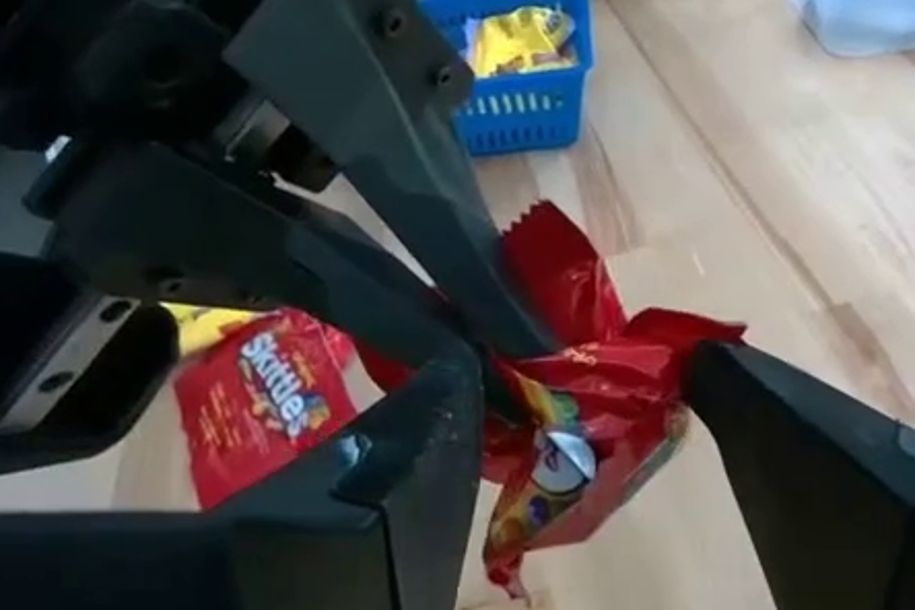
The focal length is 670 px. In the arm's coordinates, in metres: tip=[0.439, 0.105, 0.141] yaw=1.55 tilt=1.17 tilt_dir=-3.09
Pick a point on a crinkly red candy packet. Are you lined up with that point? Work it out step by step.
Crinkly red candy packet: at (588, 402)
Spot straight below the gripper: (618, 376)
Offset right in the image ≈ -0.005 m
Offset up in the image ≈ -0.004 m
Image right, in the arm's axes = (cos(yaw), sin(yaw)) = (cos(1.55), sin(1.55)) = (0.021, 1.000)
Image up, in the arm's axes = (-sin(yaw), cos(yaw)) = (-1.000, 0.021)
Move = offset right * image right + offset up * image up = -0.005 * (0.021, 1.000) + (-0.004) * (-1.000, 0.021) = (0.004, -0.005) m
Goal = tip + move = (0.439, 0.105) + (0.004, -0.005) = (0.443, 0.100) m
Length of the move = sqrt(0.004^2 + (-0.005)^2) = 0.006 m
Lined up (within 0.02 m)? 0.006 < 0.02, so yes
